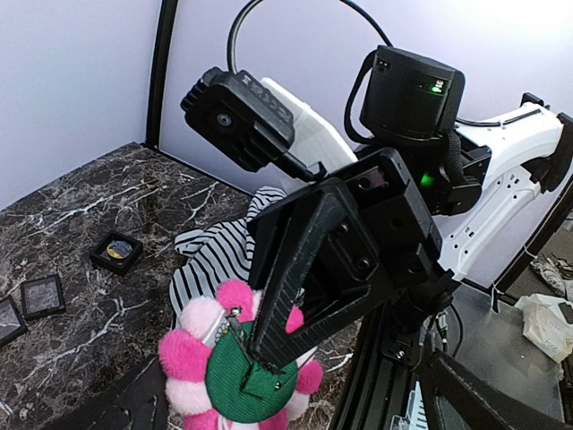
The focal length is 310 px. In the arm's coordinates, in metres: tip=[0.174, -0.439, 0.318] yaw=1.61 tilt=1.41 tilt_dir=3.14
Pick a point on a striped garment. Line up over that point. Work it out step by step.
Striped garment: at (219, 251)
Going straight down, the gripper lands at: (276, 399)
Offset right in the image ≈ -0.050 m
Offset up in the image ≈ 0.320 m
Image right, in the arm's axes = (cos(yaw), sin(yaw)) = (cos(1.61), sin(1.61)) = (-0.039, 0.999)
Image up, in the arm's axes = (-sin(yaw), cos(yaw)) = (-0.999, -0.039)
Move = offset right * image right + offset up * image up = -0.050 * (-0.039, 0.999) + 0.320 * (-0.999, -0.039) = (-0.318, -0.062) m
Target = tip + move = (0.174, -0.439) + (-0.318, -0.062) = (-0.144, -0.501) m
Distance to move = sqrt((-0.318)^2 + (-0.062)^2) = 0.324 m
Lined up to begin with (within 0.02 m)? 0.324 >= 0.02, so no
